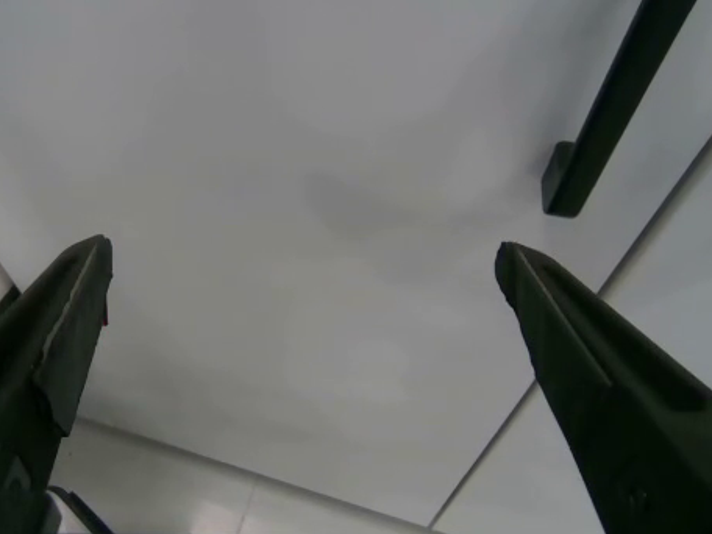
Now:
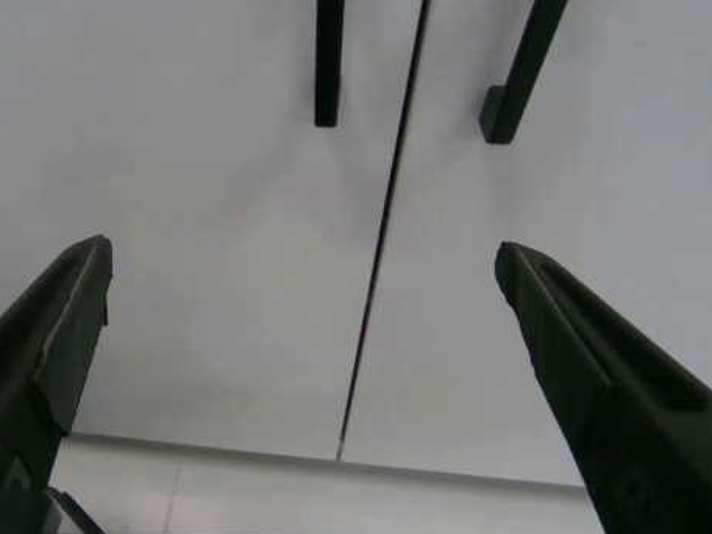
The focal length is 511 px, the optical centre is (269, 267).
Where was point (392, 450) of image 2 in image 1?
[491, 530]
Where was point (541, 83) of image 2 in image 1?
out of view
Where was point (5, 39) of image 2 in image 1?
[193, 69]
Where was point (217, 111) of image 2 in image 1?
[402, 166]
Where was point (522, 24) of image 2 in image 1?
out of view
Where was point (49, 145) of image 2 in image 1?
[208, 176]
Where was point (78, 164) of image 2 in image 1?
[233, 198]
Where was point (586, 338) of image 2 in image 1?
on the gripper
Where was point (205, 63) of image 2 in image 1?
[404, 115]
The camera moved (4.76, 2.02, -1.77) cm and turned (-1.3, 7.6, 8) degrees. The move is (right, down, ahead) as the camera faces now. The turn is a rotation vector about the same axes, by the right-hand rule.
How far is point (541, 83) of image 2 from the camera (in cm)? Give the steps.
In image 1: out of view, so can't triangulate
Depth by eye ≈ 21.6 cm
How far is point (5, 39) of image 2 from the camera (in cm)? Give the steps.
In image 1: (193, 69)
Lens distortion: small
Corrected for the turn = (193, 69) rotated by (1.3, -7.6, -8) degrees = (92, 67)
Disparity in x = 92 - 5 = 87 px
Pixels from centre = 92 - 269 = -177 px
Depth = (focal length × move right - pixels from centre × move ahead) / disparity = (511 × 4.76 - (-177) × (-1.77)) / 87 = (2432.36 - 313.29) / 87 = 2119.07 / 87 = 24.4 cm
